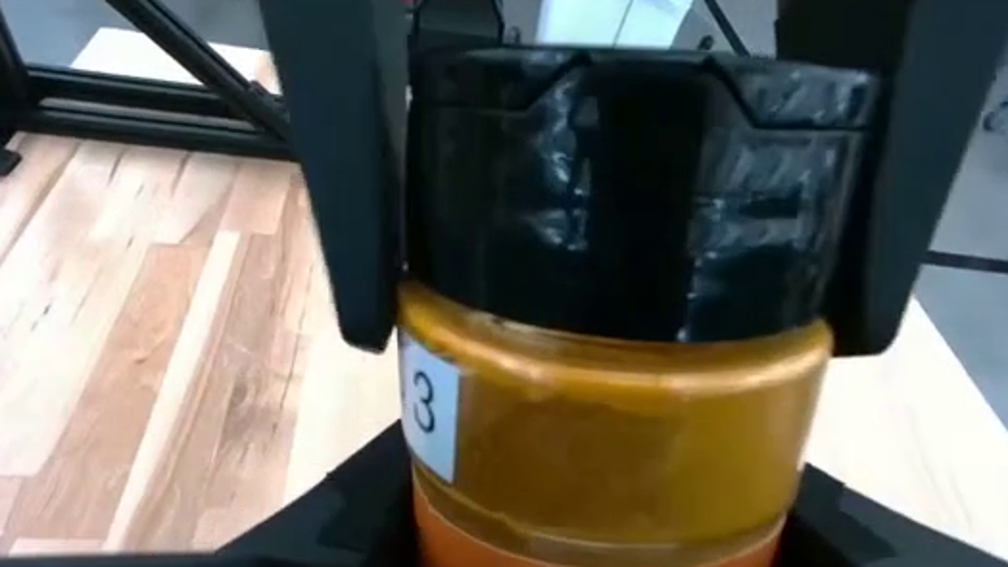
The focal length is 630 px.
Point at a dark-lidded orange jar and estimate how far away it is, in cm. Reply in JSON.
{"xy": [630, 175], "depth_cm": 5.0}
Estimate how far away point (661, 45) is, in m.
1.738
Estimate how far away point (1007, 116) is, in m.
2.651
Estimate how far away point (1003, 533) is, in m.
0.266
